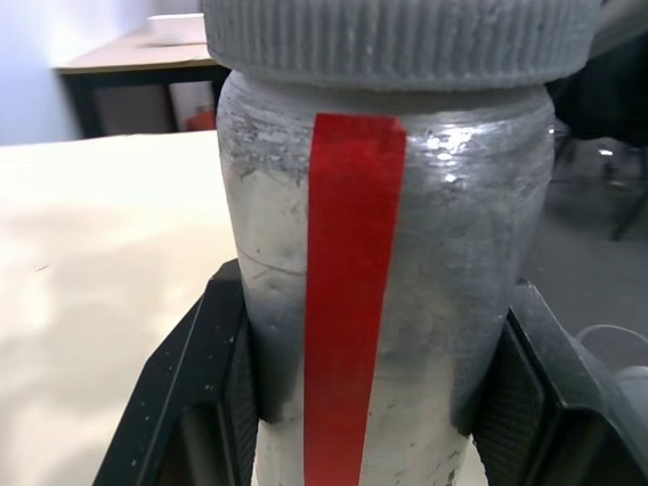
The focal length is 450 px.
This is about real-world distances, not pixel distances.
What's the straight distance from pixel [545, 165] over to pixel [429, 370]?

Straight-line distance, pixel [545, 165] to pixel [429, 370]: 3.2 cm.

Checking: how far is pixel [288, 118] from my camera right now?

Pixel [288, 118] lies at roughly 5.6 cm from the camera.

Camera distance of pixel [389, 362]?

The distance between the lens and pixel [389, 362] is 6.2 cm.

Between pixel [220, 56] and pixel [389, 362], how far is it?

The actual distance between pixel [389, 362] and pixel [220, 56] is close to 4.7 cm.

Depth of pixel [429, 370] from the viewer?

The camera is separated from pixel [429, 370] by 6.3 cm.

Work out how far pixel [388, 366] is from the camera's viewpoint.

In this image, the depth of pixel [388, 366] is roughly 6.2 cm.

